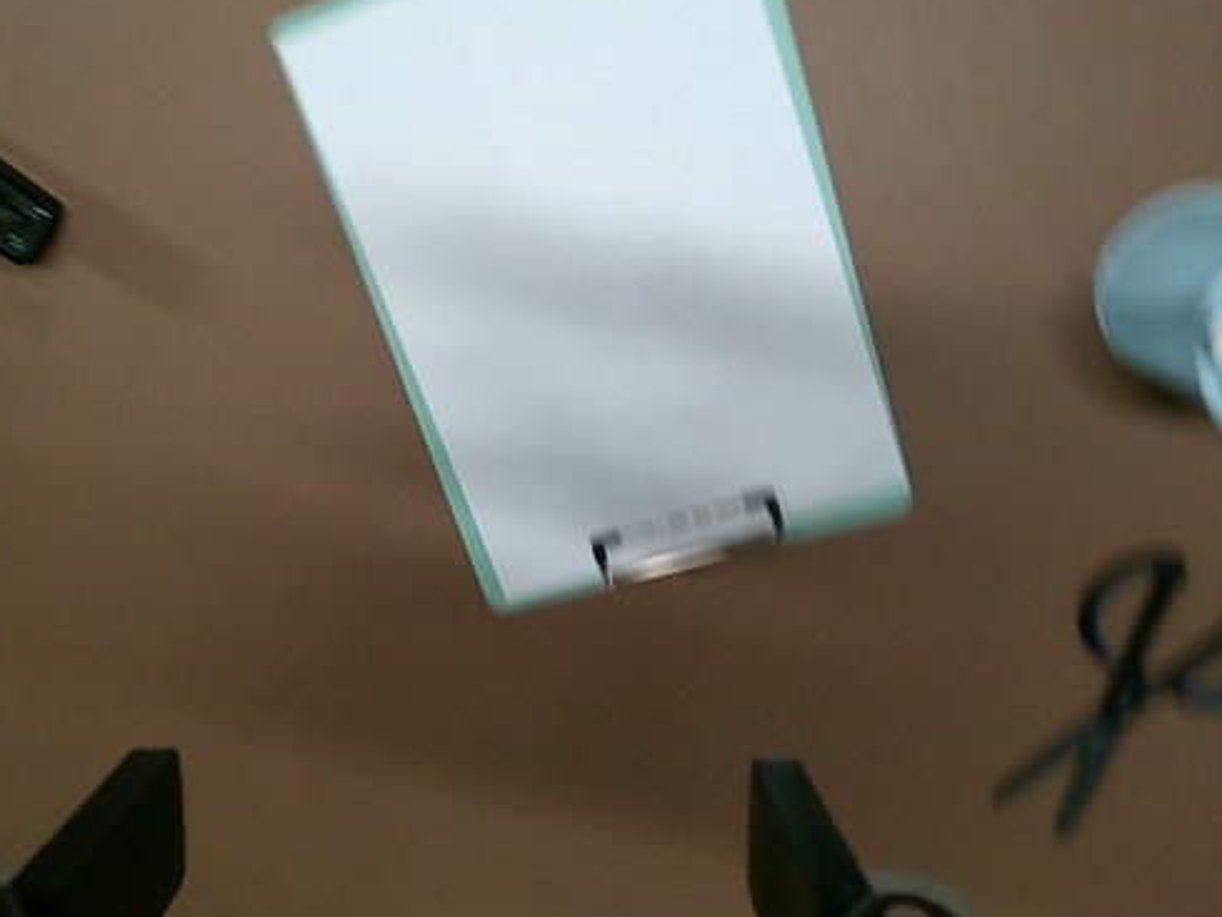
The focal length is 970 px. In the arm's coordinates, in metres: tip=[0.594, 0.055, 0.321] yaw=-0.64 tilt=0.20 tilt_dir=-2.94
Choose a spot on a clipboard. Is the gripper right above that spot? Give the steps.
Clipboard: at (558, 111)
Going straight down, the gripper lands at: (599, 379)
Error right in the picture ≈ -0.020 m
Error up in the picture ≈ 0.124 m
Picture right, in the arm's axes = (cos(yaw), sin(yaw)) = (cos(-0.64), sin(-0.64)) = (0.802, -0.597)
Picture up, in the arm's axes = (-sin(yaw), cos(yaw)) = (0.597, 0.802)
Move = error right * picture right + error up * picture up = -0.020 * (0.802, -0.597) + 0.124 * (0.597, 0.802) = (0.058, 0.111) m
Target = tip + move = (0.594, 0.055) + (0.058, 0.111) = (0.652, 0.166) m
Length of the move = sqrt(0.058^2 + 0.111^2) = 0.125 m
Lined up (within 0.02 m)? 0.125 >= 0.02, so no
